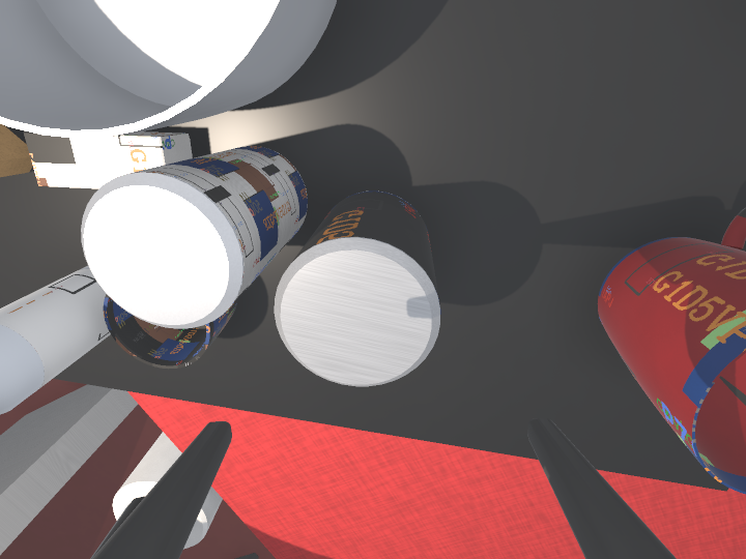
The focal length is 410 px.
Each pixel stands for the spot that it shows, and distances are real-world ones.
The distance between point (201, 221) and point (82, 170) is 0.144 metres.
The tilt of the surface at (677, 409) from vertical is 1 degree.
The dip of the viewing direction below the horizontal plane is 67 degrees.
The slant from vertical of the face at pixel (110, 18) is 90 degrees.
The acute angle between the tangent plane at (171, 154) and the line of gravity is 0 degrees.
